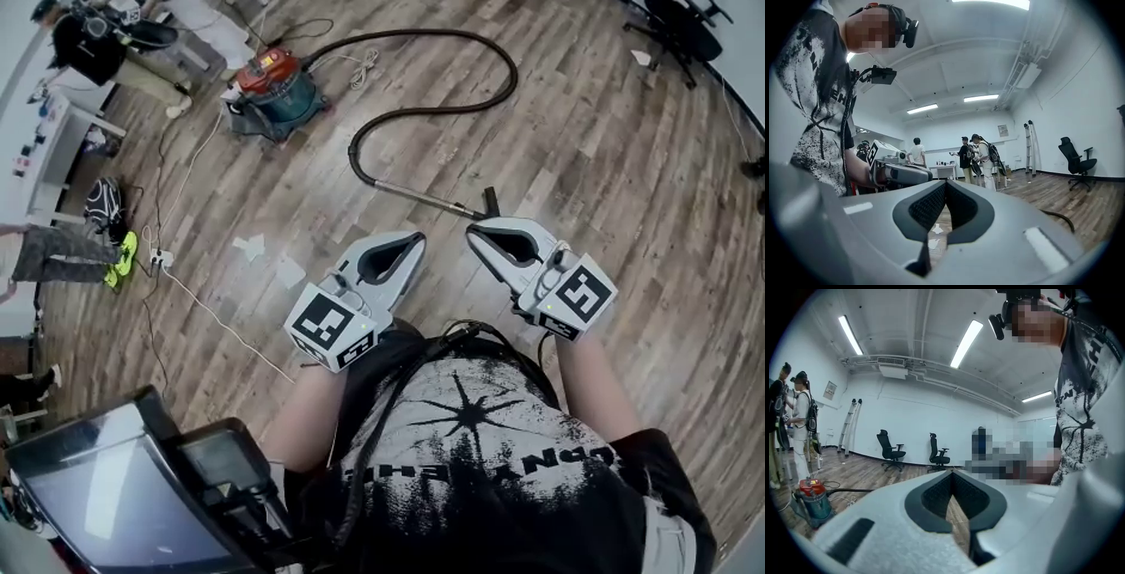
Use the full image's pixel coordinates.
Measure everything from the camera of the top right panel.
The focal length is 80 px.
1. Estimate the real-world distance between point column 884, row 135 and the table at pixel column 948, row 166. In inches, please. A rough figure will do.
114 in.
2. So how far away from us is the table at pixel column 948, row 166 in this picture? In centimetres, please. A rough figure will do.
292 cm.
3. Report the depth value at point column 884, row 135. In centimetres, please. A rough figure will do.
308 cm.
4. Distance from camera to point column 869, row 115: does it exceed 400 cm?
No.
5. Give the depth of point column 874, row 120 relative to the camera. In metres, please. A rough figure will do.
2.57 m.
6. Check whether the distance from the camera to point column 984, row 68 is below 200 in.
Yes.
